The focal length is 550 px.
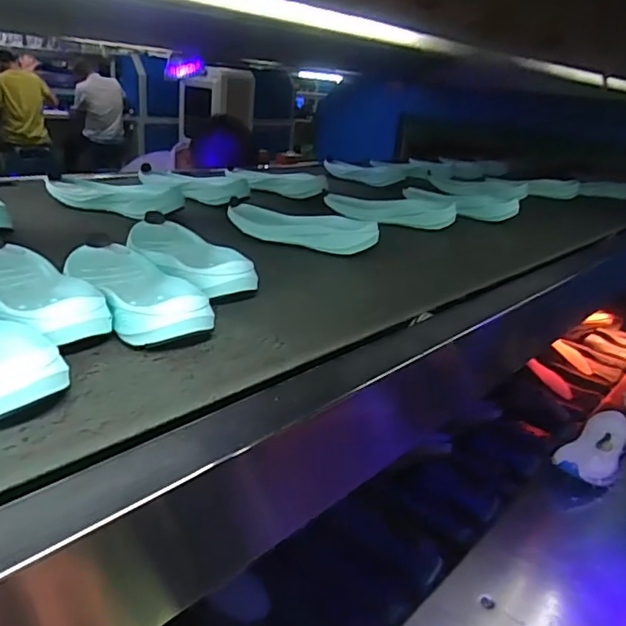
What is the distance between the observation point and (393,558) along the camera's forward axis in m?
0.833

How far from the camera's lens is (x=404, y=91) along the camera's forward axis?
166.4cm

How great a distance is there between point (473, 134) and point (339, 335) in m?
1.396

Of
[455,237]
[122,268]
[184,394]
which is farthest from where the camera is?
[455,237]

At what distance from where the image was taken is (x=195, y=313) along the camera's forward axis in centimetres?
43.2

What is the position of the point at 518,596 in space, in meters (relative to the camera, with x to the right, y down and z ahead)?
(0.281, 0.387, 0.757)

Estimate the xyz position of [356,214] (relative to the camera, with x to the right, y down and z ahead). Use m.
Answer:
(0.071, -0.161, 0.907)

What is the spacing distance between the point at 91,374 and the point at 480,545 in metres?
0.687

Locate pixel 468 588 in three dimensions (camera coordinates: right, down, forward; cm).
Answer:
(21.5, 38.2, 76.9)

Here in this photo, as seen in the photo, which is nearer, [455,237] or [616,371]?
[455,237]

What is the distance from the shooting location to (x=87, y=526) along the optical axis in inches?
9.98

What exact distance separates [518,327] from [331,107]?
0.993 m

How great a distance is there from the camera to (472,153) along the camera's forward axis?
1.718m

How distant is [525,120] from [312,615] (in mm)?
1372

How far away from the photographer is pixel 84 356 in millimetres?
414

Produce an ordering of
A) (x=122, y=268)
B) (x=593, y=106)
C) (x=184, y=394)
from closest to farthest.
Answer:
(x=184, y=394)
(x=122, y=268)
(x=593, y=106)

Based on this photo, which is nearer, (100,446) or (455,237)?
(100,446)

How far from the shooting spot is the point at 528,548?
0.994 meters

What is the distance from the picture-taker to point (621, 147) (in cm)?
134.5

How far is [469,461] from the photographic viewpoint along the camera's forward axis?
45.63 inches

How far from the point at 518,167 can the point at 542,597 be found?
1.251 metres

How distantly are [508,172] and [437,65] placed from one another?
1.295ft
